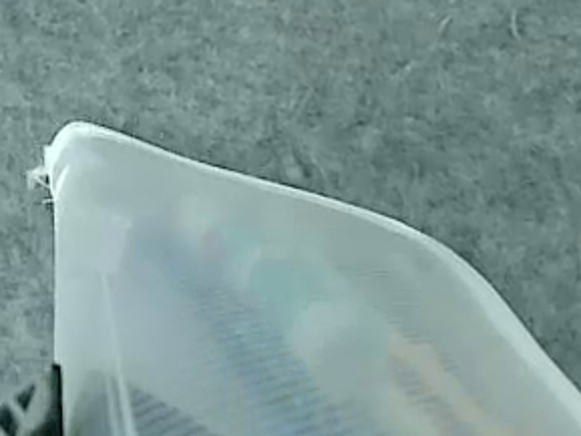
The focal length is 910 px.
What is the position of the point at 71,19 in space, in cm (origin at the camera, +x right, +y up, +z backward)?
(-6.9, 6.3, -28.8)

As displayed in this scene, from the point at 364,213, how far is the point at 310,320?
57mm

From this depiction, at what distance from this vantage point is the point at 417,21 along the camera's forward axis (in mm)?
308

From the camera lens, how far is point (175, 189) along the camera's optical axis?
26.7 centimetres

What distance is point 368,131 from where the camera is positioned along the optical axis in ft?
0.965

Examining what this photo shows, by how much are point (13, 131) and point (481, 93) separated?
0.148 meters

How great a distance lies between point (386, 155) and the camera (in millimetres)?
293

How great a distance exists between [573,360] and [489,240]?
44mm

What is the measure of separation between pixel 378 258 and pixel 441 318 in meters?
0.025

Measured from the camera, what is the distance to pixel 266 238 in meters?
0.264

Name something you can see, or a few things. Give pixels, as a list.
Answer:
- stationery (405, 394)

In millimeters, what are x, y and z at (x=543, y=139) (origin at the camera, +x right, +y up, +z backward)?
(78, 24, -303)

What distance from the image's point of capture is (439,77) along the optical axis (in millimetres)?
303

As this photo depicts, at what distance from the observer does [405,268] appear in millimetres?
279

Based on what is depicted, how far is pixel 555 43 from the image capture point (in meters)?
0.313
